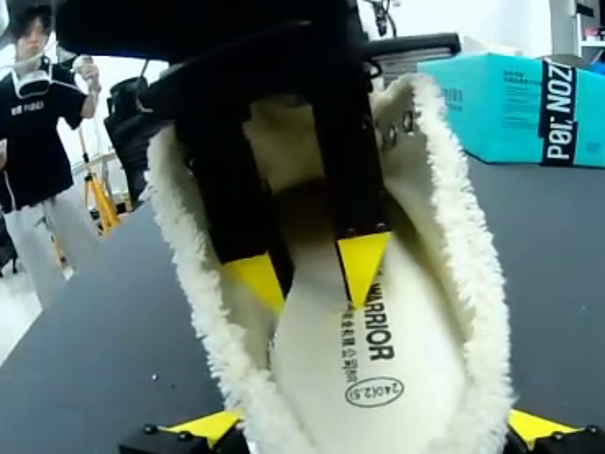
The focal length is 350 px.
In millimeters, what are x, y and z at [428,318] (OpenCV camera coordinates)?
(40, 29, 103)

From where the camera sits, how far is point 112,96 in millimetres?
1704

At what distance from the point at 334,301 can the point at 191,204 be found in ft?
0.21

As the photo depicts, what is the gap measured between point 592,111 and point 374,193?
0.46 m

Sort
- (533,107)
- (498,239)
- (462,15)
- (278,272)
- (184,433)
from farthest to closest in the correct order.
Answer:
(462,15), (533,107), (498,239), (278,272), (184,433)

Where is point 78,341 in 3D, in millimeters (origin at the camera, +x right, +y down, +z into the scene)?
(-147, 64, 178)

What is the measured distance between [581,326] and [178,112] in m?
0.20

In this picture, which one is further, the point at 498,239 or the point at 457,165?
the point at 498,239

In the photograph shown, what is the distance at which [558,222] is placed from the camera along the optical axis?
0.740 ft

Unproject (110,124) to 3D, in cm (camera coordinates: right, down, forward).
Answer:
(-112.3, -61.9, 172.1)

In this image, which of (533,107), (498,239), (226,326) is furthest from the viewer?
(533,107)

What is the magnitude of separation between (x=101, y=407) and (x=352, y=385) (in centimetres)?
12.4

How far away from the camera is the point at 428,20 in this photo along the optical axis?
259.6 centimetres

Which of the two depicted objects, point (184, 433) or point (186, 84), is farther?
point (186, 84)

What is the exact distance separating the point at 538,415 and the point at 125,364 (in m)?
0.19

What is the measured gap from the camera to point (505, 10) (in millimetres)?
2352

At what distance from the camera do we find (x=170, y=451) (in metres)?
0.06

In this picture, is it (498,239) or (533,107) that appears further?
(533,107)

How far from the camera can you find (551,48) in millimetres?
2334

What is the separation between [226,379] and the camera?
3.28 inches

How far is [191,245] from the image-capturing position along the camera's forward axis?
0.11 meters

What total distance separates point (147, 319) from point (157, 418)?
0.257 feet

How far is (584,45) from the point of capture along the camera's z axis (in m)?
2.08
